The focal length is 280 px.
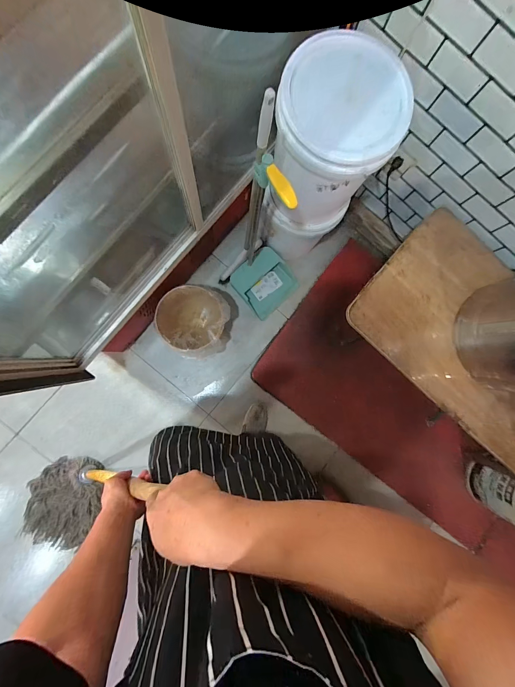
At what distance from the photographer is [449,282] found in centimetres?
102.0

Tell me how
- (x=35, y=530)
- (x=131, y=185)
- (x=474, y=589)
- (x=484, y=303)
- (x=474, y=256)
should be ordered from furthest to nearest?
1. (x=35, y=530)
2. (x=474, y=256)
3. (x=484, y=303)
4. (x=131, y=185)
5. (x=474, y=589)

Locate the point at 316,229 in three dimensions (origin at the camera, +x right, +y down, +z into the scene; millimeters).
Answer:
(224, -433, 1070)

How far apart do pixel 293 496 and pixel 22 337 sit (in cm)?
75.2

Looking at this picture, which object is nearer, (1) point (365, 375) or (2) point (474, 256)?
(2) point (474, 256)

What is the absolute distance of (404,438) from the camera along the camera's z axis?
1.498 metres

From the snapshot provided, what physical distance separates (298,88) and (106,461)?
150.0 centimetres

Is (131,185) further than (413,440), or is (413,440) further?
(413,440)

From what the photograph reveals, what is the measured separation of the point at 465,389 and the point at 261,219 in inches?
40.26

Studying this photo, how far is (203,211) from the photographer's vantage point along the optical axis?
1143mm

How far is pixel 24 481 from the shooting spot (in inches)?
50.68

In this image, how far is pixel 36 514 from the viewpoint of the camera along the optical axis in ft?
4.027

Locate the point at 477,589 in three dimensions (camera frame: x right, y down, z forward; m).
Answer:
(0.169, 0.189, 0.216)

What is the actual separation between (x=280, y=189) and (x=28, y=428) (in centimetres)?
143.5

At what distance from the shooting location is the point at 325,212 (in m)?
1.012

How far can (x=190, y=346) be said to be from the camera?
1129 millimetres

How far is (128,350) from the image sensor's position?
132.5 centimetres

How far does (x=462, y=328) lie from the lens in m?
0.963

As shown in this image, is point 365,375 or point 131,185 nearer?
point 131,185

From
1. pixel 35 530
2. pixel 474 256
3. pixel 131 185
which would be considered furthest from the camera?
pixel 35 530

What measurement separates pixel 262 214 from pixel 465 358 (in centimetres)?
95.4

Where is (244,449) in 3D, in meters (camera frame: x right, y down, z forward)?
(-0.032, 0.260, 0.686)

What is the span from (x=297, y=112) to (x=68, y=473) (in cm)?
154.4
